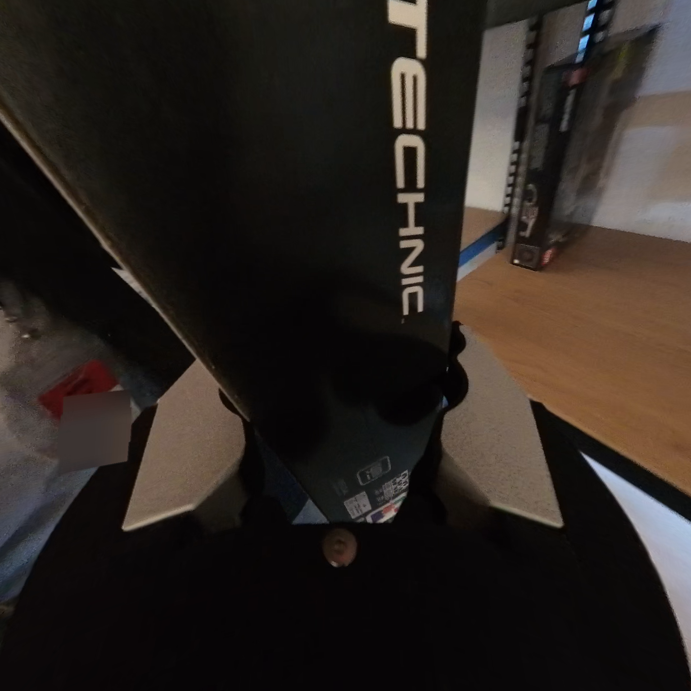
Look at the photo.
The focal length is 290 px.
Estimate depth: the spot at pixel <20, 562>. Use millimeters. about 152 mm
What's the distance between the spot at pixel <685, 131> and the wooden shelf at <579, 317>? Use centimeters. about 44.7 cm
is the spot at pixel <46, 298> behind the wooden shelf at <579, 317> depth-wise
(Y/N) N
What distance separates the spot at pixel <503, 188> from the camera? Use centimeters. about 93.1 cm
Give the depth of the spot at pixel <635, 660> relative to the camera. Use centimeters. about 4.1 cm
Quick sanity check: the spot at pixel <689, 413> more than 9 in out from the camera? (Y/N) Y
